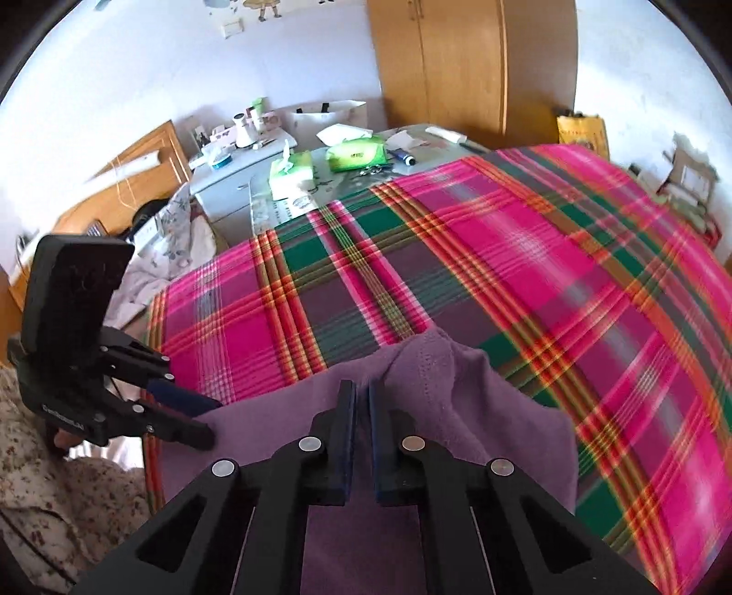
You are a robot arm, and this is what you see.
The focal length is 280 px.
Q: Which is nearer in depth, the garment located at (481, 412) or the plaid cloth located at (503, 256)?
A: The garment.
Q: I'm checking: the surface at (593, 433) further than 5 centimetres from the camera? Return a boolean.
A: True
Q: Say how far the surface at (593, 433) is from the plaid cloth located at (503, 256). Roughly is fine. Write numbers in words.
A: Fifteen centimetres.
